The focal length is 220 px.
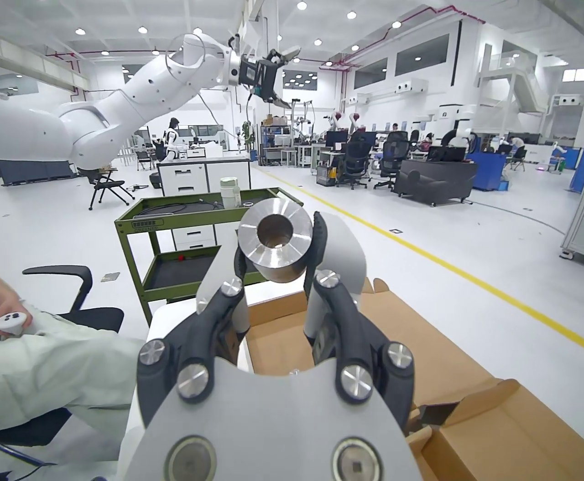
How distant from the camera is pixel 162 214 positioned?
3.069 feet

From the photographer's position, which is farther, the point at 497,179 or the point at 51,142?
the point at 497,179

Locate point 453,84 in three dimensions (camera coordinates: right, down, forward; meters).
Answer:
(4.013, -3.502, 4.827)

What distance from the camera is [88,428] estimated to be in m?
0.794

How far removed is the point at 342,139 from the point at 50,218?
199.42 inches

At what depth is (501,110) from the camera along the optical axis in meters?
4.482

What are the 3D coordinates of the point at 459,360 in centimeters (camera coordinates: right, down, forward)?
(37.6, 28.1, 44.0)

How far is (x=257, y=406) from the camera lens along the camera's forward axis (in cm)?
5.3

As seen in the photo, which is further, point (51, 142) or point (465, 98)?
point (465, 98)

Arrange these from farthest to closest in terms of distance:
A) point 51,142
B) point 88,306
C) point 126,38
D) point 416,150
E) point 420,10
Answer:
point 126,38
point 420,10
point 416,150
point 88,306
point 51,142

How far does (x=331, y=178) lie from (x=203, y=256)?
372.6cm

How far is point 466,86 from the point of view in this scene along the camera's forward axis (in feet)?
15.117

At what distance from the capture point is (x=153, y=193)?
3.814 m

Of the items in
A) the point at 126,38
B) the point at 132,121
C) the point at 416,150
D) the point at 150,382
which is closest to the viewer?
the point at 150,382

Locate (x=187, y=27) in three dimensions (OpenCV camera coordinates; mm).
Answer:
(-2353, -4912, 4942)

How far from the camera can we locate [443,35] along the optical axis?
15.599 ft

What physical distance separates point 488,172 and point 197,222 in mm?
5223

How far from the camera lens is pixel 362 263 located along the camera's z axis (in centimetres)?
9.9

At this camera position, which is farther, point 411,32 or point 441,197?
point 411,32

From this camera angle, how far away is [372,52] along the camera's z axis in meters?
6.351

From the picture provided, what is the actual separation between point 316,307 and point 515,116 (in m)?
7.064

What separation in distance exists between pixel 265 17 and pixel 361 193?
13.844ft

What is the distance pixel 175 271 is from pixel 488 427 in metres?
1.184
